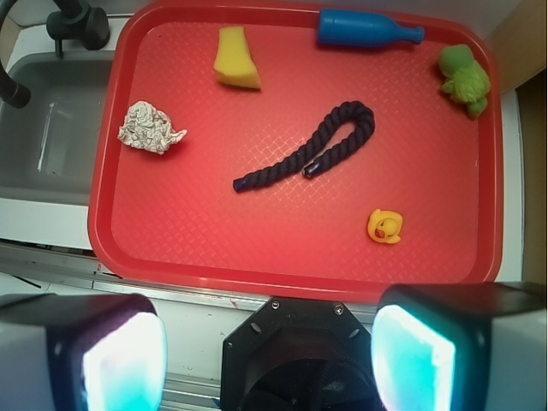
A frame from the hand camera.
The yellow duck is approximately 0.03 metres in width.
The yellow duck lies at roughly 0.27 metres from the camera.
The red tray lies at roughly 0.28 metres from the camera.
